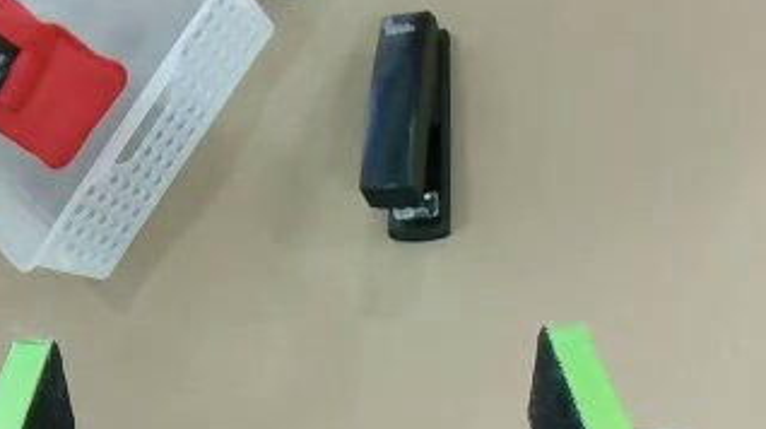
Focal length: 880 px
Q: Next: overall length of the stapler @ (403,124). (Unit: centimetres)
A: 11.9 cm
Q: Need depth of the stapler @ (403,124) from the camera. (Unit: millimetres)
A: 422 mm
